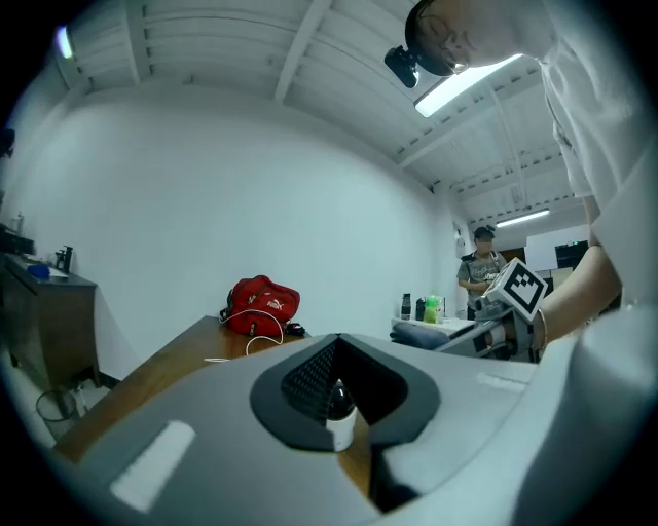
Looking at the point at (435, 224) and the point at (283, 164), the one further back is the point at (435, 224).
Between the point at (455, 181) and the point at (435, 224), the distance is 1.07 m.
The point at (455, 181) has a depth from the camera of 2.20 m.
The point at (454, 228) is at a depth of 2.10 m.
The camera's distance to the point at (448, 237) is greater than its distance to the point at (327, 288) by 0.90 m.
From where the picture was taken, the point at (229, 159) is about 0.91 m away.
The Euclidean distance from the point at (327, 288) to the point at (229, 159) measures 1.22 m.
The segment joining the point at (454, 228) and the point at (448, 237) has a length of 0.26 m.
